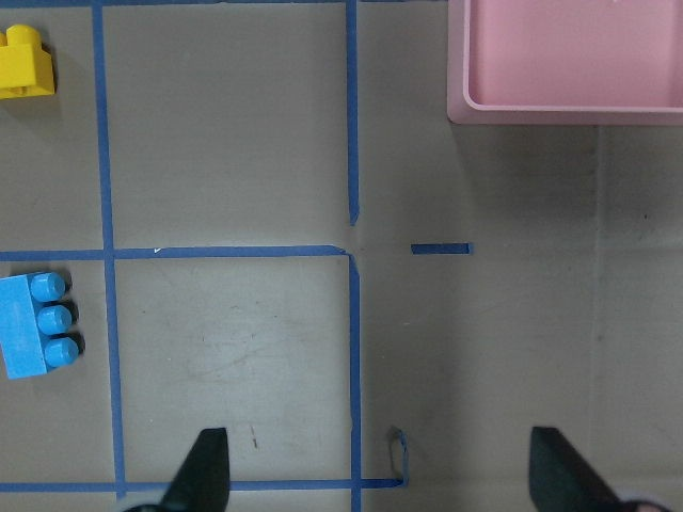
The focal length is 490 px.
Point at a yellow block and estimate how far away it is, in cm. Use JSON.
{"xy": [27, 75], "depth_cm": 43.9}
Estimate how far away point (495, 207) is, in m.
0.48
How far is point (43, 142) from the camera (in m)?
0.47
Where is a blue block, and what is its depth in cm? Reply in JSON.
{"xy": [34, 322], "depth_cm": 45.8}
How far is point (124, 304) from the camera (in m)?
0.49
